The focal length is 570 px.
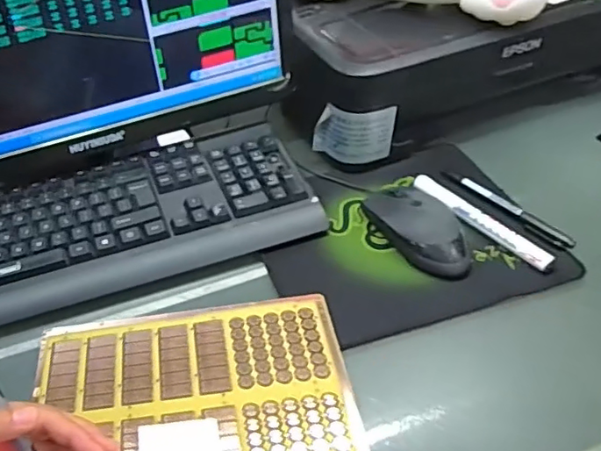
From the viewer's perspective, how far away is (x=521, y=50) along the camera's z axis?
61.6cm

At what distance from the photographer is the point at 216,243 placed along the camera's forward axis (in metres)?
0.525

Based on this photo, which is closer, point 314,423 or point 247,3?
point 314,423

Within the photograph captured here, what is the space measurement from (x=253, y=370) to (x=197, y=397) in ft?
0.157

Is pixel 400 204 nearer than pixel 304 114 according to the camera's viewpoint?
Yes

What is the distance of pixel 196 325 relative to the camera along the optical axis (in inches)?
18.48

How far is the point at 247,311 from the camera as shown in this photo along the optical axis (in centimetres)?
48.1

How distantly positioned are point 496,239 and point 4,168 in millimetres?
467

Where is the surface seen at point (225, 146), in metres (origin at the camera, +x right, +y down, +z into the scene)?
(-0.080, -0.083, 0.594)

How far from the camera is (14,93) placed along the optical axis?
36.45 inches

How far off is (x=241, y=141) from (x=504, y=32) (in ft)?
0.912

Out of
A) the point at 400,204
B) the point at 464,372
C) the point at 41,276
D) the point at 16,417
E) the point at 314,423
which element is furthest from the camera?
the point at 464,372

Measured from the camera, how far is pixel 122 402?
1.357 ft

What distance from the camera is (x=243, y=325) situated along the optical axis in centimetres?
47.0

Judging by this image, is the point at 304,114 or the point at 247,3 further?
the point at 304,114

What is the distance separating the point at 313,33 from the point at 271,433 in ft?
1.318

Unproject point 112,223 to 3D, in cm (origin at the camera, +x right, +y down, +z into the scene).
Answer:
(-17.6, -0.2, 51.0)

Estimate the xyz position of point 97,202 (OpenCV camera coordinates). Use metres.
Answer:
(-0.196, -0.022, 0.525)

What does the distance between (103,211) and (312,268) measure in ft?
0.667

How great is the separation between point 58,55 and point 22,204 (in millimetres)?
555

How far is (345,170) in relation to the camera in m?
0.628

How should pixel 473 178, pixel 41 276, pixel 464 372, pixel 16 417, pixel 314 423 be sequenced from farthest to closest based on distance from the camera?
pixel 464 372 → pixel 473 178 → pixel 41 276 → pixel 314 423 → pixel 16 417

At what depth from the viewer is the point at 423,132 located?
0.642 metres
